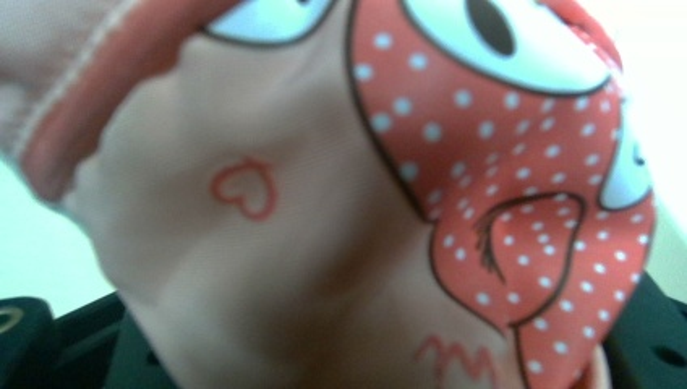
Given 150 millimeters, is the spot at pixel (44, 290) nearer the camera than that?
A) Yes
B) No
B)
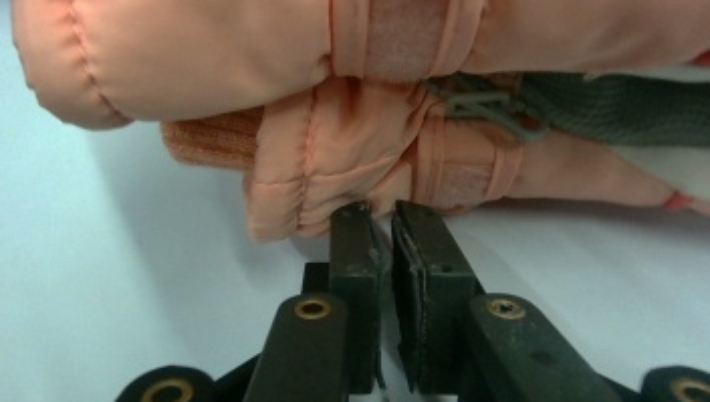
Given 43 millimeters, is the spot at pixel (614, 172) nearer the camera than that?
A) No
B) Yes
A)
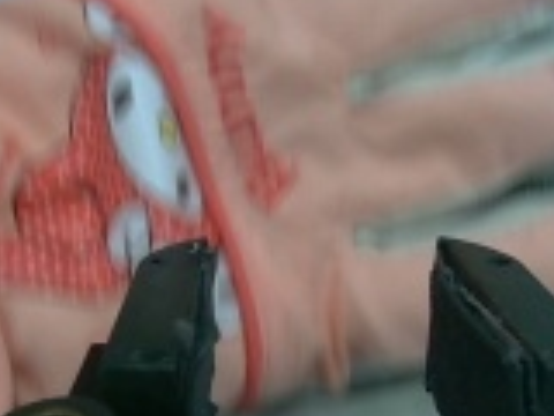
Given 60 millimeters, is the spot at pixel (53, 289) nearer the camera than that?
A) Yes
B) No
B)
